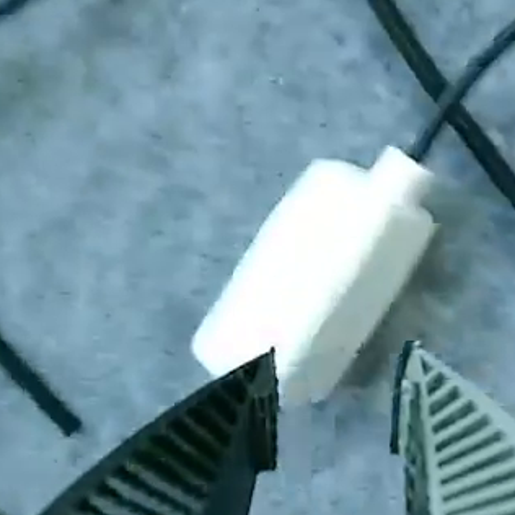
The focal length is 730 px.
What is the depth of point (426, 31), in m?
0.144
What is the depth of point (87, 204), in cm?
17.2
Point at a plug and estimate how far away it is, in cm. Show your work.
Position in the image: (341, 242)
Endpoints: (260, 232), (383, 314)
Size in the image = sqrt((383 - 260)**2 + (314 - 232)**2) = 148 px
Physical size ~ 3.0 cm
Depth = focal length * physical size / size in the image = 730 * 3.0 / 148 = 14.8 cm
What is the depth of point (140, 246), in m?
0.171
